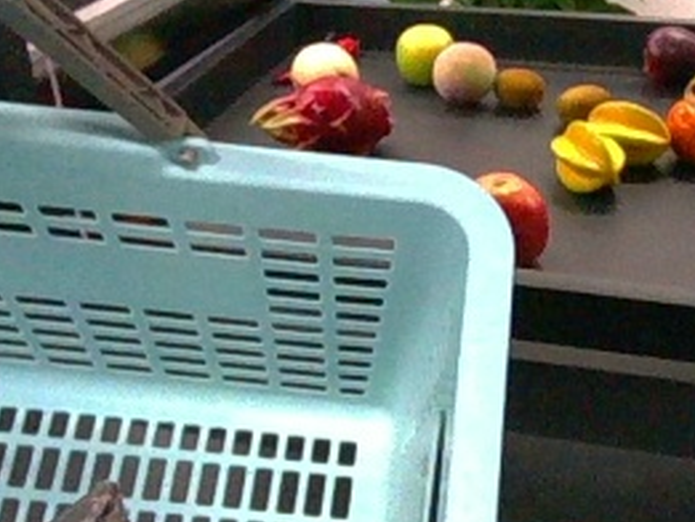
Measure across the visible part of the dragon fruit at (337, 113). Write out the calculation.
True size ≈ 14.3 cm
Opposite edges: (263, 107), (390, 118)
Size in the image = √((390 - 263)² + (118 - 107)²) = 127 px
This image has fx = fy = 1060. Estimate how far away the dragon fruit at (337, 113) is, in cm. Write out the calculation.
Distance from the camera = focal length · true size / size in the image = 1060 · 14.3 / 127 = 119.4 cm
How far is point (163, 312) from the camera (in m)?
0.479
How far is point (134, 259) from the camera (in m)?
0.450
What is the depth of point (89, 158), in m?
0.406
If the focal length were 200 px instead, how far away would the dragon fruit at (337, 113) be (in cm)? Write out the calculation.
Distance from the camera = focal length · true size / size in the image = 200 · 14.3 / 127 = 22.5 cm
